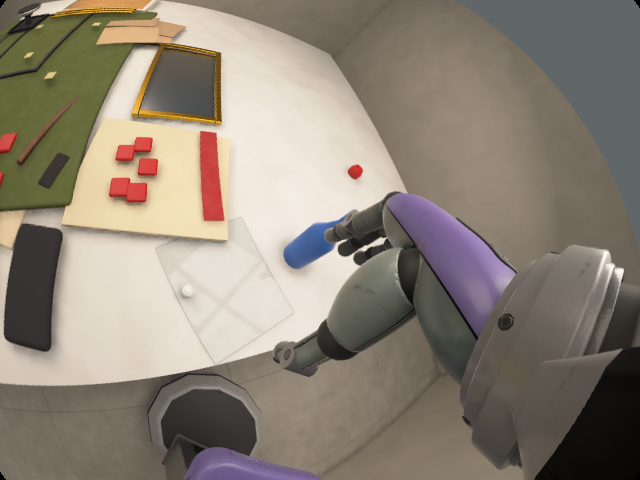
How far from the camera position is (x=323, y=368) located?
1542mm

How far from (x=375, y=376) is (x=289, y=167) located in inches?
69.94

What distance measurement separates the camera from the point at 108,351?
0.393 meters

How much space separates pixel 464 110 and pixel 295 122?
1939 mm

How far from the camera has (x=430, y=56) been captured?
6.819ft

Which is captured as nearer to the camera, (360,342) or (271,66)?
(360,342)

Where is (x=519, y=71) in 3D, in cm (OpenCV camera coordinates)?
(199.3, -168.3, 134.0)

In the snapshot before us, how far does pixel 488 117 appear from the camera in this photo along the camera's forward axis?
1.741 meters

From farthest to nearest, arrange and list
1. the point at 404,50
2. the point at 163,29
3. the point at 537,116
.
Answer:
the point at 404,50
the point at 537,116
the point at 163,29

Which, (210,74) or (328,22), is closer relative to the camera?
(210,74)

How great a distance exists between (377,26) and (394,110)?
1667 mm

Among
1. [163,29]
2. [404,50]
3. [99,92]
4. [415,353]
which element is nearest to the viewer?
[99,92]

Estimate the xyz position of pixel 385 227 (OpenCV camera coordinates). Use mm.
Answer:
(31, -6, 111)

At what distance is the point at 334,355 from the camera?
96 millimetres

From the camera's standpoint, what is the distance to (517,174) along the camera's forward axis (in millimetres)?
1612

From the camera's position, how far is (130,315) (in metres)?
0.472

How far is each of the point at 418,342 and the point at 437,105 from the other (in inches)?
104.14

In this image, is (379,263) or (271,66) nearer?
(379,263)

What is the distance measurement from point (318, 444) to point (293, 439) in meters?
0.216

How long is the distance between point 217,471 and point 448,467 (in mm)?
1451

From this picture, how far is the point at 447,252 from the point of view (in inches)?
2.64

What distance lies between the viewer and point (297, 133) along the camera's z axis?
1185 millimetres

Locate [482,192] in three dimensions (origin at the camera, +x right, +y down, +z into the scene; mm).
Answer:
(1583, -463, 1915)
